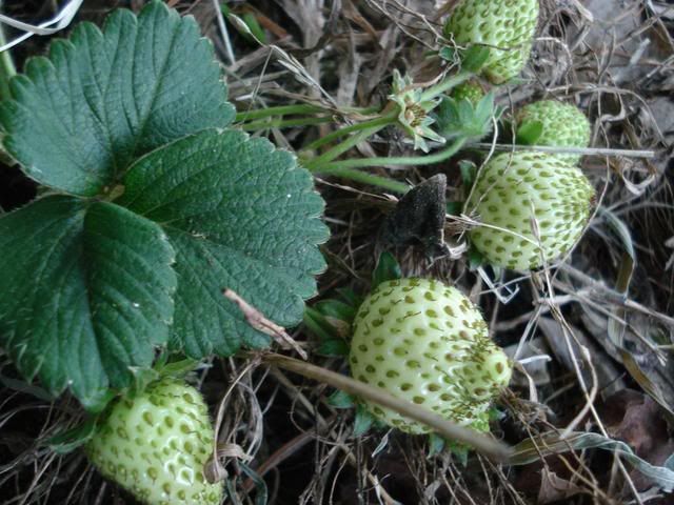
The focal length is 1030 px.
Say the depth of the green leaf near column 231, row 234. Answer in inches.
around 7.8 inches

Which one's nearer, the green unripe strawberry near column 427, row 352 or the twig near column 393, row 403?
the twig

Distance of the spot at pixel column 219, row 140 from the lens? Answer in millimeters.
around 201 millimeters

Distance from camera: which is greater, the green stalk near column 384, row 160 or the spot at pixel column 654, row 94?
the spot at pixel column 654, row 94

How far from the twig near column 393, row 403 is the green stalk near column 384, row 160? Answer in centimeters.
around 7.7 centimeters

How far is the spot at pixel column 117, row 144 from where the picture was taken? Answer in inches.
around 7.9 inches

